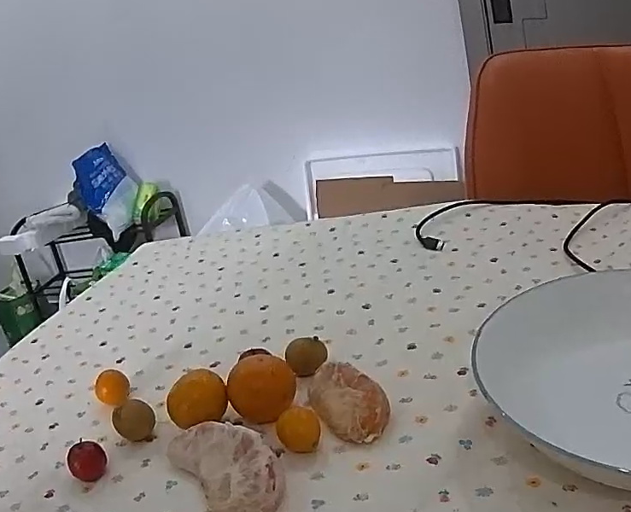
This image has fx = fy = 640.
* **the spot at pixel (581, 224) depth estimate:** 58 cm
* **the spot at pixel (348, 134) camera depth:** 193 cm
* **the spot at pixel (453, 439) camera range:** 32 cm
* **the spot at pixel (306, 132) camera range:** 196 cm
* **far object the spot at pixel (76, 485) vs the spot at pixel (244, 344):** The spot at pixel (244, 344)
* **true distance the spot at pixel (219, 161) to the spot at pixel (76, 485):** 180 cm
